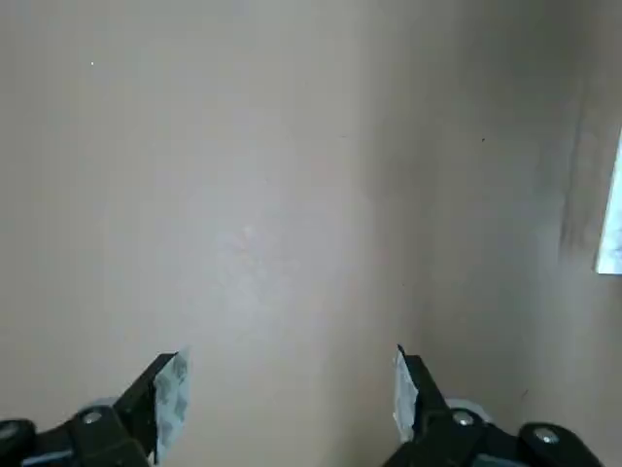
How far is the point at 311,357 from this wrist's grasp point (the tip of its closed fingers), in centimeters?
44.8

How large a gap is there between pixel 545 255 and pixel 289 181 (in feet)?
1.26

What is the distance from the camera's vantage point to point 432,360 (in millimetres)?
577

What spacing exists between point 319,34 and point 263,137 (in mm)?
151

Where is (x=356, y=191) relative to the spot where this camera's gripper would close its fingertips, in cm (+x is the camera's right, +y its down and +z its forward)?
(6.9, -11.7, 37.3)

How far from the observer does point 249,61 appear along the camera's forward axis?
19.68 inches

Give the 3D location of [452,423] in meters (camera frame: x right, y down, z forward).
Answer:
(0.035, 0.046, 0.094)

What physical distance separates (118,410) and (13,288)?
24.53 inches

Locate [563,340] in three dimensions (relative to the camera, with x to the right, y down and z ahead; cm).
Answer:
(37.8, 15.3, 56.3)

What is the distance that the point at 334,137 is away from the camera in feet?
1.69

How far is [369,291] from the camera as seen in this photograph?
21.99 inches

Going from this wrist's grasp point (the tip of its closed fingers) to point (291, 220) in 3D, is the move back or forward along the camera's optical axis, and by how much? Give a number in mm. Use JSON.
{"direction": "forward", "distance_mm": 385}

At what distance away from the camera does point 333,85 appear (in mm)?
502

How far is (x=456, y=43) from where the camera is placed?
486 mm

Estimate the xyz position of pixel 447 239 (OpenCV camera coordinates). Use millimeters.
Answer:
(193, 1, 539)

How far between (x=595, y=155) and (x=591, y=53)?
0.425 ft

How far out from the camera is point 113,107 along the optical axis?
518 mm

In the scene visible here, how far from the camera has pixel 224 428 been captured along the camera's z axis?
24.21 inches

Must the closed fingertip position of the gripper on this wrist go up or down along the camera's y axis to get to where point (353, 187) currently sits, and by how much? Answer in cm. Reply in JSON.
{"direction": "up", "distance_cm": 12.3}

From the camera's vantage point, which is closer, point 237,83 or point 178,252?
point 237,83

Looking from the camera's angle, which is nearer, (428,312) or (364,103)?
(364,103)

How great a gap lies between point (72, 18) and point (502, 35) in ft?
1.86

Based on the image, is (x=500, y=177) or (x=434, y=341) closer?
(x=500, y=177)

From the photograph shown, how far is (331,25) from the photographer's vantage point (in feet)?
1.60

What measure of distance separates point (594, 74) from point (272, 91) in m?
0.42
